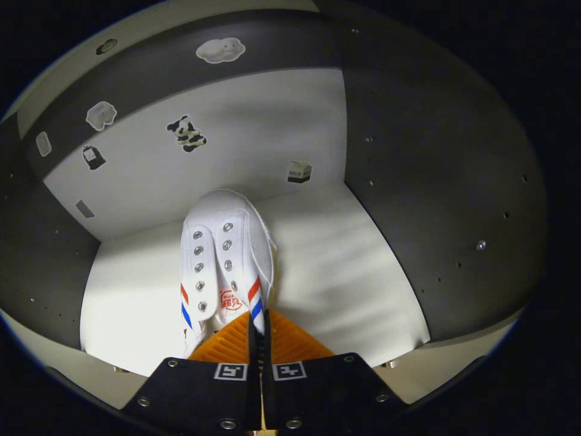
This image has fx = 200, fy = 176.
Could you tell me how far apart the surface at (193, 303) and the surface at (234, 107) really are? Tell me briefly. 23cm or so.
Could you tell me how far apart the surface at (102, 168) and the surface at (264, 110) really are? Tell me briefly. 23cm or so.
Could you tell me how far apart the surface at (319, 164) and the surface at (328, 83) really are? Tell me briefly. 14cm or so.
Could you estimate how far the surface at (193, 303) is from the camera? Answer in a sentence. I'd say 13cm.
